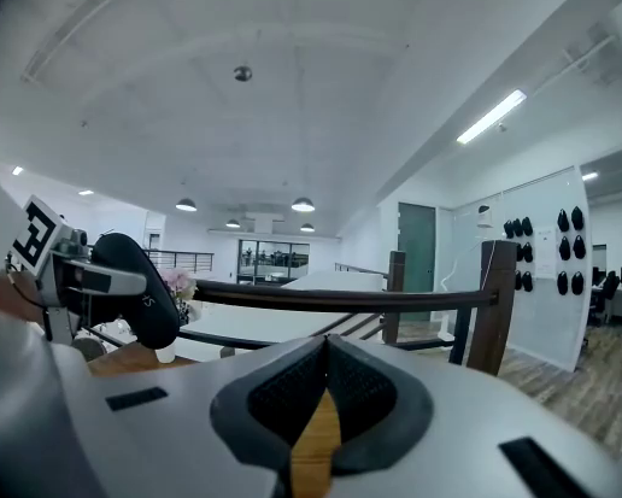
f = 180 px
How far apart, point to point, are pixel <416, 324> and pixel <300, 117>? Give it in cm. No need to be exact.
That's roughly 426 cm.
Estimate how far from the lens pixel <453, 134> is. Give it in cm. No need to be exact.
Approximately 99 cm.
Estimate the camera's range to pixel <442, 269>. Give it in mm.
Its depth is about 2960 mm.
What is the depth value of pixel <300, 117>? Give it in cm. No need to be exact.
It's roughly 272 cm from the lens.
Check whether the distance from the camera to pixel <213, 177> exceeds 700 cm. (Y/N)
N
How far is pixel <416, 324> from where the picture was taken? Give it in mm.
Pixel <416, 324> sits about 2903 mm away.
